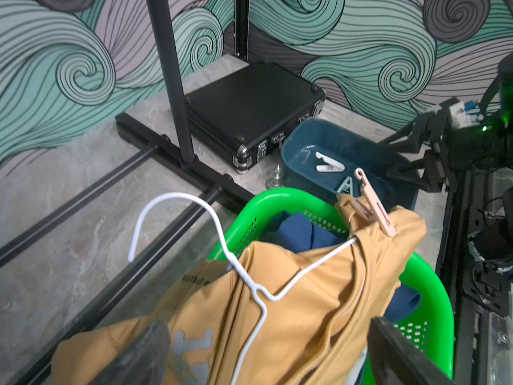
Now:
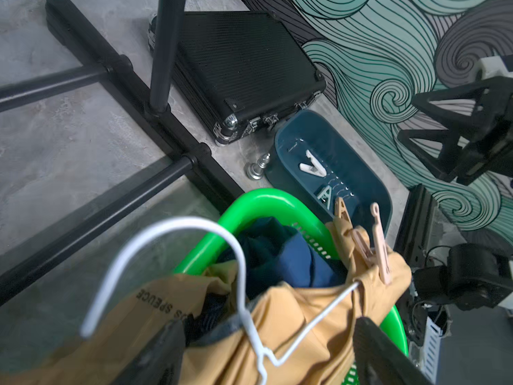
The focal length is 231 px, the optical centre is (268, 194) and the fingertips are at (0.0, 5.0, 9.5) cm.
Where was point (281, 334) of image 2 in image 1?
[279, 281]
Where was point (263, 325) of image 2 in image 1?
[252, 268]
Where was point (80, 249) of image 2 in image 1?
[152, 267]
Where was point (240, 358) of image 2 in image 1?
[238, 291]
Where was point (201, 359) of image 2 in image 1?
[209, 291]
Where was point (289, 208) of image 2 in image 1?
[296, 200]
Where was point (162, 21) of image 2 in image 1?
[172, 100]
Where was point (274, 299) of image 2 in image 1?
[258, 249]
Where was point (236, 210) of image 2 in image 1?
[247, 212]
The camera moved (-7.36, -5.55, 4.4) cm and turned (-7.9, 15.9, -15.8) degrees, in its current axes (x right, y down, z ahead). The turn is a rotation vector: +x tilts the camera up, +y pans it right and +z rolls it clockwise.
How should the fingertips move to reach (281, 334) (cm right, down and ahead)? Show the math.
Match in image 1: (279, 281)
Lens distortion: small
Without the rotation = (279, 281) rotated by (7.9, -15.9, 15.8) degrees = (195, 240)
Shift in y = 240 − 334 = -94 px
Pixels from centre = 240 − 194 = 46 px
Depth = (focal length × move down − pixels from centre × move ahead) / shift = (231 × (-5.55) − 46 × 4.4) / (-94) = (-1282.05 − 202.4) / (-94) = -1484.45 / (-94) = 15.8 cm
Right of the camera ≈ 0.9 cm
Down from the camera ≈ 9.0 cm
From the fingertips = (right, down, depth) − fingertips = (0.9, 9.0, 15.8) − (0.0, 5.0, 9.5) = (0.9, 4.0, 6.3) cm
Between the fingers? no
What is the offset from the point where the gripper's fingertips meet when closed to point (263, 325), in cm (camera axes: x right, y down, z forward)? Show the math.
Match in image 1: (252, 268)
Lens distortion: small
Without the rotation = (252, 268) rotated by (7.9, -15.9, 15.8) degrees = (170, 222)
Shift in y = 222 − 325 = -103 px
Pixels from centre = 222 − 194 = 28 px
Depth = (focal length × move down − pixels from centre × move ahead) / shift = (231 × (-5.55) − 28 × 4.4) / (-103) = (-1282.05 − 123.2) / (-103) = -1405.25 / (-103) = 13.6 cm
Right of the camera ≈ -0.2 cm
Down from the camera ≈ 7.2 cm
From the fingertips = (right, down, depth) − fingertips = (-0.2, 7.2, 13.6) − (0.0, 5.0, 9.5) = (-0.2, 2.2, 4.1) cm
Between the fingers? no
